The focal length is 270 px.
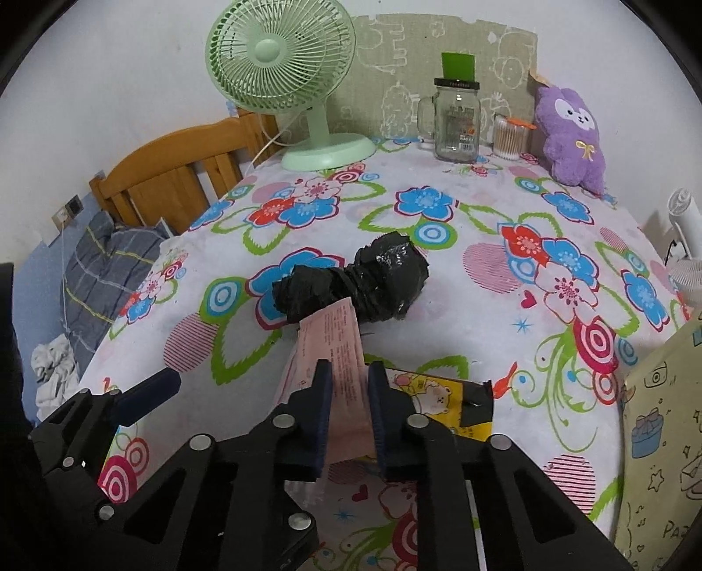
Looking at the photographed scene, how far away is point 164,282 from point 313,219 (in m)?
0.187

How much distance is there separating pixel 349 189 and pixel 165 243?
0.507 meters

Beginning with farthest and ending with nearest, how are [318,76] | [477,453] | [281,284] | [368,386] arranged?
[318,76], [281,284], [368,386], [477,453]

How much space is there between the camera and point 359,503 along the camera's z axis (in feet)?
0.364

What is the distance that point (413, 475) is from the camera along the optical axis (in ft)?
0.213

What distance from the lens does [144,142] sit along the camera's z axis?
0.552 meters

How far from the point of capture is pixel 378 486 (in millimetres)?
116

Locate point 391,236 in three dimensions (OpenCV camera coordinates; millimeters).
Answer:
(29, -44, 179)

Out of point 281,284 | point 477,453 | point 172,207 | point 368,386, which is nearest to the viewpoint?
point 477,453

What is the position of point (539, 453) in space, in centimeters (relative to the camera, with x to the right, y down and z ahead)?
(10.9, 8.7, 10.8)

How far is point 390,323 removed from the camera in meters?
0.184

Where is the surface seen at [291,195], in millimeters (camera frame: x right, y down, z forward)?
(-78, -143, 341)

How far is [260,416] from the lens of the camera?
0.150 meters

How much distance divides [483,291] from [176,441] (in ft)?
0.820

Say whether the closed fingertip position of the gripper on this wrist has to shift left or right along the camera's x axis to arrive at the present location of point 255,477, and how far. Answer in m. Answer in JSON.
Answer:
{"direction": "left", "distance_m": 0.025}

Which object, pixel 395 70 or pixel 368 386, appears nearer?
pixel 368 386

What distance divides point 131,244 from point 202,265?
2.227ft

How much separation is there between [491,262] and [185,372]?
0.878ft

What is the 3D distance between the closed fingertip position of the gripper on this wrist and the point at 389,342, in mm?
53

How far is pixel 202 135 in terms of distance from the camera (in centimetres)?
50.8

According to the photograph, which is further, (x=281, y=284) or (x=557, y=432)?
(x=281, y=284)

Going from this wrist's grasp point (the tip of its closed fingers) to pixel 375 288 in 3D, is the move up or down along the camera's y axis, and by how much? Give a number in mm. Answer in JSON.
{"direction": "up", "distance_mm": 45}

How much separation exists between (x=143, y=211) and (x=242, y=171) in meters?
0.503

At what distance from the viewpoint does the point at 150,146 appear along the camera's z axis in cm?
53.5

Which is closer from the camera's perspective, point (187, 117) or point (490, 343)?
point (490, 343)

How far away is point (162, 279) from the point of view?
26.0cm

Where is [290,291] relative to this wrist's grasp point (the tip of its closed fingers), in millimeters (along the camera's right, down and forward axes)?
(-40, -43, 48)
